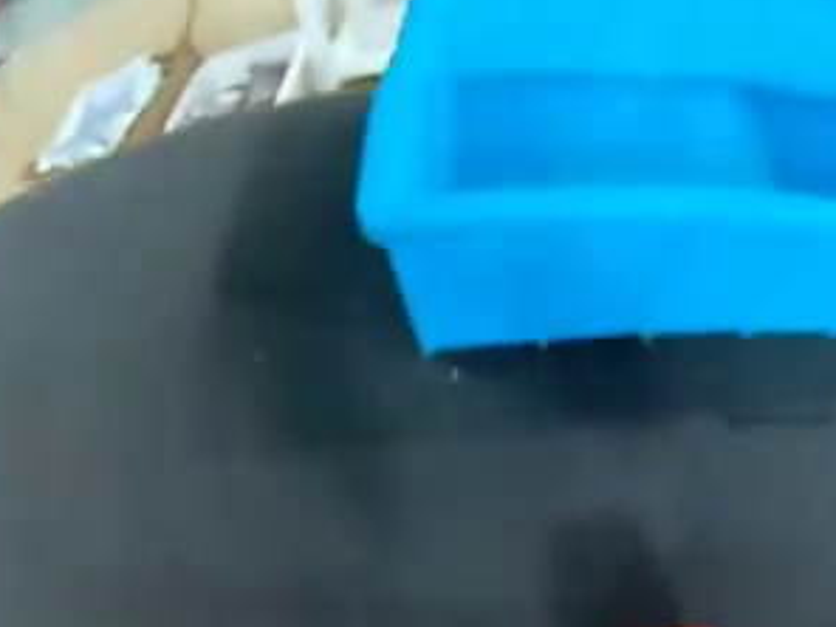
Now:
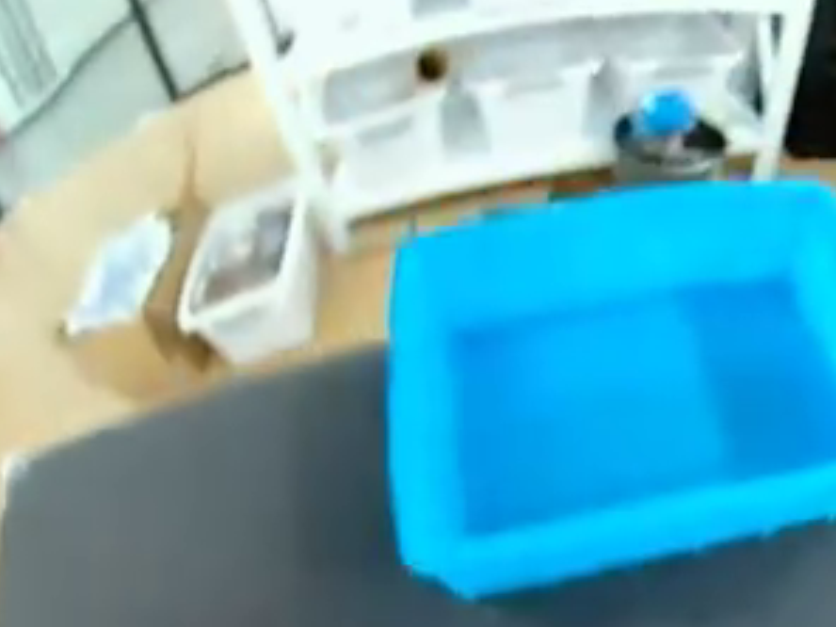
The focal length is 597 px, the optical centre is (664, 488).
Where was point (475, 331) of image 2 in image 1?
[487, 71]
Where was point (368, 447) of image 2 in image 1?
[332, 182]
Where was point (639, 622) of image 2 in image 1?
[657, 414]
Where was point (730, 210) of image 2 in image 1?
[807, 0]
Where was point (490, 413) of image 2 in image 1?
[494, 155]
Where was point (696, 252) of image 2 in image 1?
[766, 42]
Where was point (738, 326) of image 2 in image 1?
[800, 129]
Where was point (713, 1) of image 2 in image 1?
out of view
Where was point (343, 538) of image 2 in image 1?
[274, 277]
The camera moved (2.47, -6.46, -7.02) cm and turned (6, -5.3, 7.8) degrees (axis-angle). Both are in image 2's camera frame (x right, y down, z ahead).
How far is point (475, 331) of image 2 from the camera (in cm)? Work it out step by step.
Match in image 1: (487, 71)
Lens distortion: too large to triangulate
Depth ≈ 31.3 cm
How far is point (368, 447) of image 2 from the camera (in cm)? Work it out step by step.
Match in image 1: (332, 182)
Lens distortion: too large to triangulate
Depth ≈ 28.8 cm
